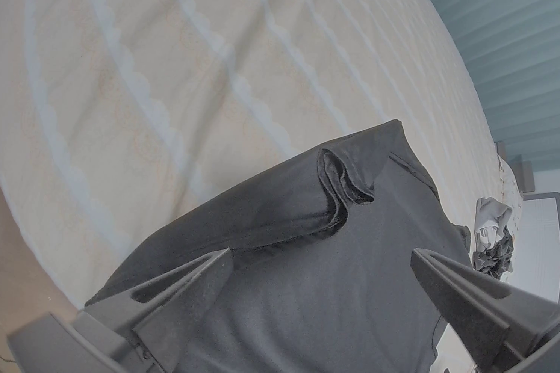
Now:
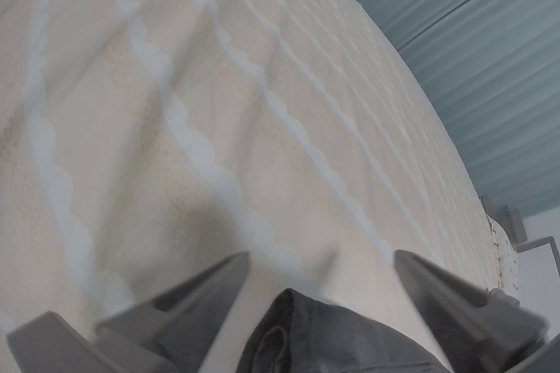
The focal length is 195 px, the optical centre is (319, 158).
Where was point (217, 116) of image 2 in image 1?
out of view
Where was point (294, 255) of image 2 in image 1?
[334, 34]
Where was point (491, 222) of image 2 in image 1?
[501, 161]
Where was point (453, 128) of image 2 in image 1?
[474, 68]
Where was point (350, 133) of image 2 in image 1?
[365, 10]
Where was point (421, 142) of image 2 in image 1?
[425, 46]
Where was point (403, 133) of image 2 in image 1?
[408, 30]
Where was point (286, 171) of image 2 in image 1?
[331, 7]
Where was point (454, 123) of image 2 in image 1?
[475, 62]
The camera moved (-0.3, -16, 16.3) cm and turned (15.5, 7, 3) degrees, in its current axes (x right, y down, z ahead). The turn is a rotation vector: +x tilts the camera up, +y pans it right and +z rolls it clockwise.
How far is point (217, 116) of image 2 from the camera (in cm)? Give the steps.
Same point in image 1: out of view, so can't triangulate
Depth ~ 11.2 cm
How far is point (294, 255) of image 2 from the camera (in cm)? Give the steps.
Same point in image 1: (334, 34)
Lens distortion: too large to triangulate
Depth ~ 11.2 cm
